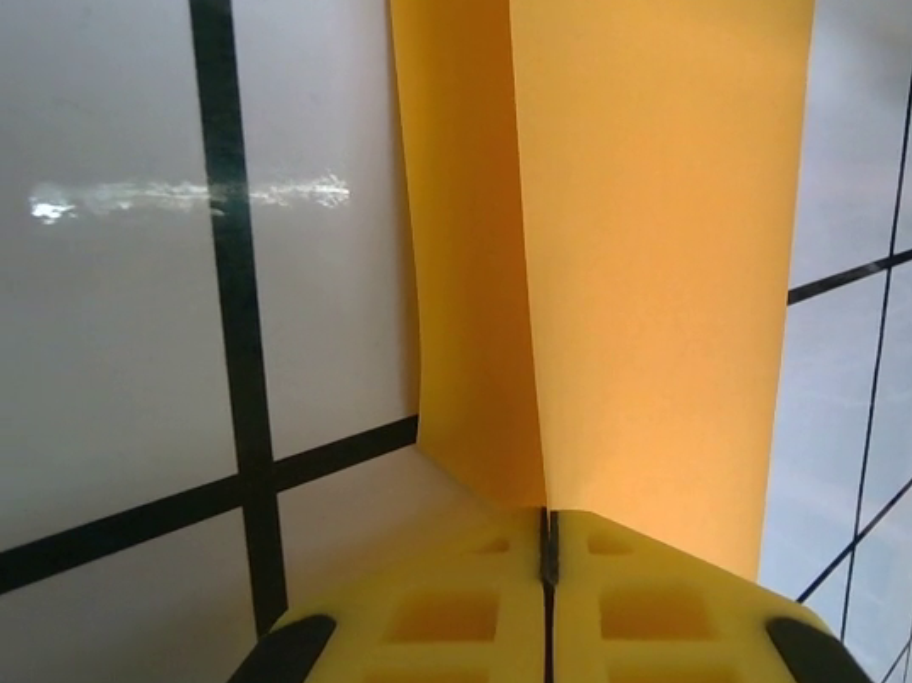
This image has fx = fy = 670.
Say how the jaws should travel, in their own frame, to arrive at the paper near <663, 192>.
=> right by 1.9 centimetres / up by 3.7 centimetres / forward by 4.2 centimetres
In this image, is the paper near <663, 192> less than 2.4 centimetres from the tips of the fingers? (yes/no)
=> no
